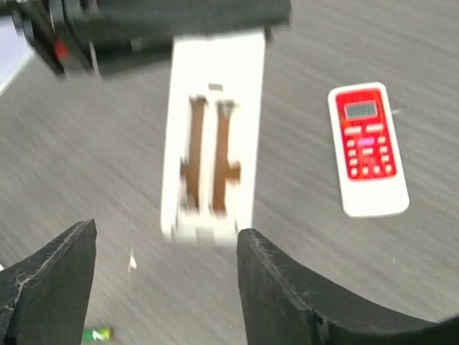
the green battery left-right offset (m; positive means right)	-0.07
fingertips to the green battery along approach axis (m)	0.07
